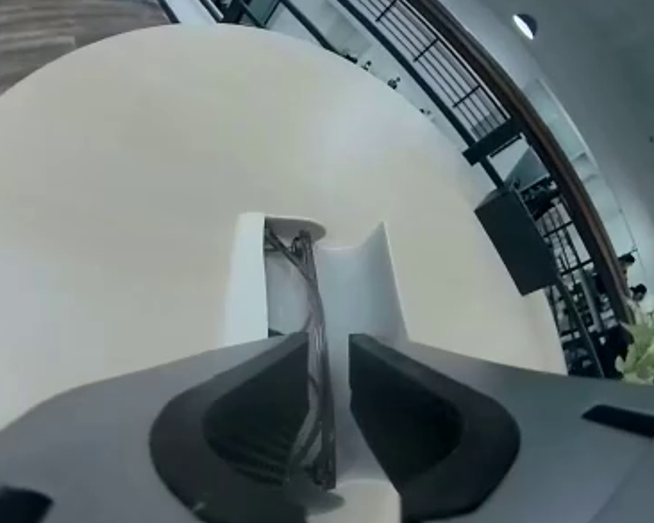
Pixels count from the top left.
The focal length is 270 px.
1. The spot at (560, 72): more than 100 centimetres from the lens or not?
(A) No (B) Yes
B
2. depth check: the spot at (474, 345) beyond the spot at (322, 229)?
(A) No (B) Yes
B
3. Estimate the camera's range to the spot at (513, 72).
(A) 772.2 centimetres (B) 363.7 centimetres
B
